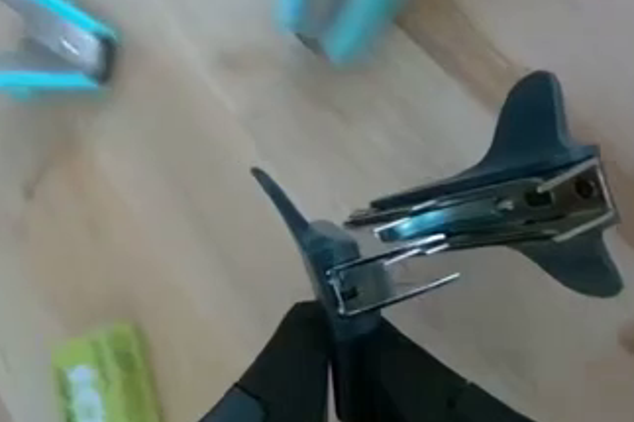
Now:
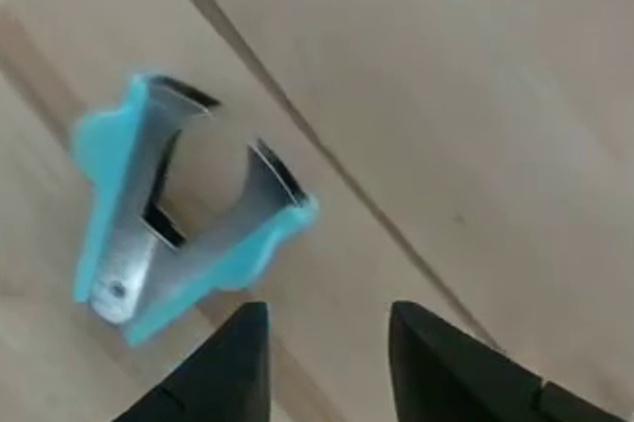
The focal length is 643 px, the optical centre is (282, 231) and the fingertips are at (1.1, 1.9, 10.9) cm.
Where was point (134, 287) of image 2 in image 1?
out of view
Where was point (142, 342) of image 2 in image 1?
[343, 54]
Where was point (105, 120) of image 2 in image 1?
out of view
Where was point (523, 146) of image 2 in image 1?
out of view
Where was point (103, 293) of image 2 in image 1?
[303, 12]
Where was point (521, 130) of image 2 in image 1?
out of view
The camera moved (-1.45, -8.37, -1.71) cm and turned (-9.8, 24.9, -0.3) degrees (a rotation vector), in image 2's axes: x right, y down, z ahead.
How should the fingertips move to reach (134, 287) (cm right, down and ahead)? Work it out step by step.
In image 1: out of view, so can't triangulate
Depth by eye ≈ 13.3 cm
Right of the camera = (x − centre x) × depth / focal length = (134 − 282) × 13.3 / 643 = -3.1 cm
Down from the camera = (y − centre y) × depth / focal length = (287 − 231) × 13.3 / 643 = 1.2 cm
Offset = (right, down, depth) − fingertips = (-3.1, 1.2, 13.3) − (1.1, 1.9, 10.9) = (-4.2, -0.7, 2.4) cm
Between the fingers? no
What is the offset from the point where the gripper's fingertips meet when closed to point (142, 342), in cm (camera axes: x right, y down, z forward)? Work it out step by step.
In image 1: (343, 54)
Lens distortion: small
With the camera's turn undone = (343, 54) rotated by (9.8, -24.9, 0.3) degrees = (49, -88)
Parallax in y = -88 − 342 = -430 px
Pixels from centre = -88 − 231 = -319 px
Depth = (focal length × move down − pixels from centre × move ahead) / parallax = (643 × (-8.37) − (-319) × (-1.71)) / (-430) = (-5381.91 − 545.49) / (-430) = -5927.4 / (-430) = 13.8 cm
Right of the camera = (x − centre x) × depth / focal length = (142 − 282) × 13.8 / 643 = -3.0 cm
Down from the camera = (y − centre y) × depth / focal length = (342 − 231) × 13.8 / 643 = 2.4 cm
Offset = (right, down, depth) − fingertips = (-3.0, 2.4, 13.8) − (1.1, 1.9, 10.9) = (-4.1, 0.5, 2.9) cm
Between the fingers? no
